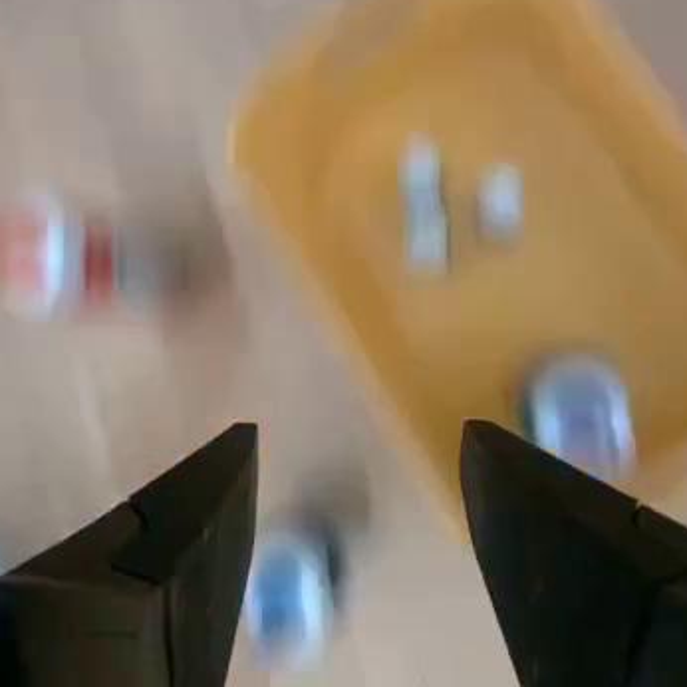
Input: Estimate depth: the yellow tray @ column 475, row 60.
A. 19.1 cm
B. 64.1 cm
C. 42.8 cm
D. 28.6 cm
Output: D
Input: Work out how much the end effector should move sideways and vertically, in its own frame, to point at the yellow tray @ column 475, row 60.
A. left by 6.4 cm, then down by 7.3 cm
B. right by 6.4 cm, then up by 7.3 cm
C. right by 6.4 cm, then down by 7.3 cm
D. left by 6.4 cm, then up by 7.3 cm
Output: B
